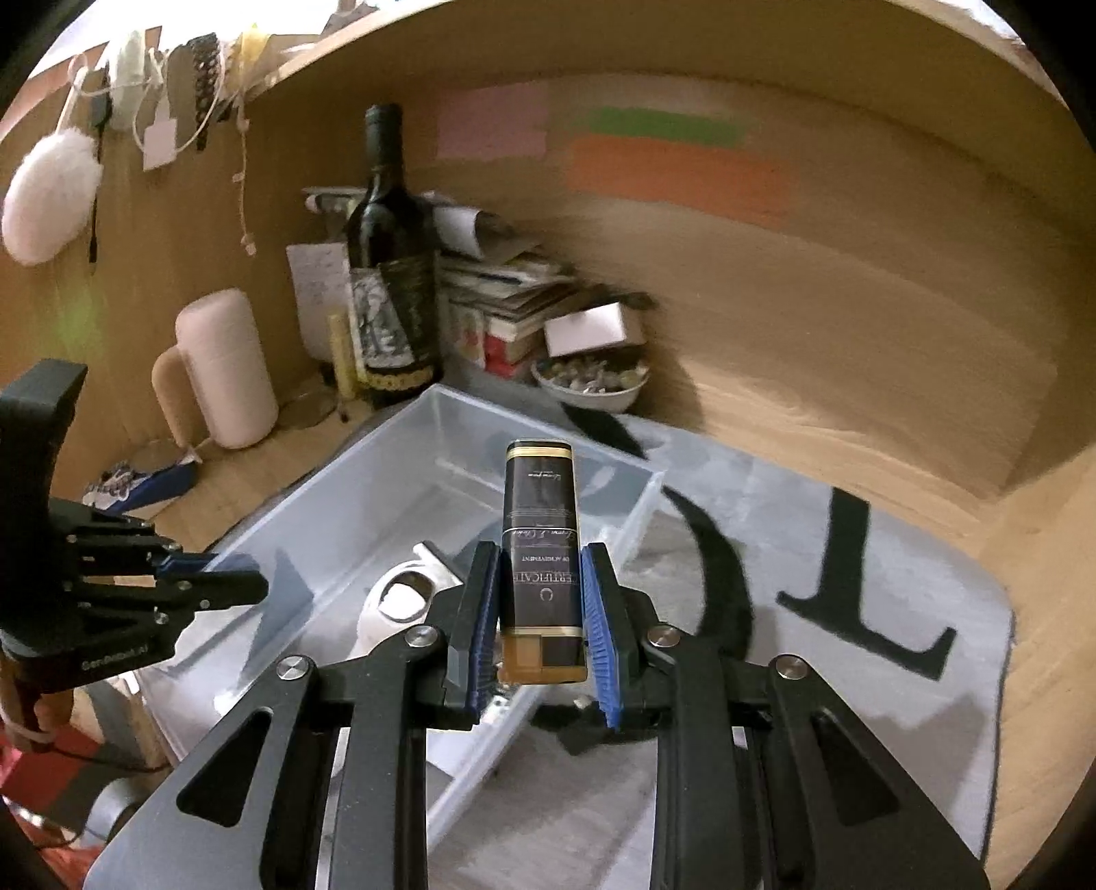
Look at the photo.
In the comparison between the black-and-gold flat case and the grey mat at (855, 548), the closer to the camera is the black-and-gold flat case.
The estimated width of the black-and-gold flat case is 0.021 metres.
The distance from the black-and-gold flat case at (540, 521) to the grey mat is 0.294 metres.
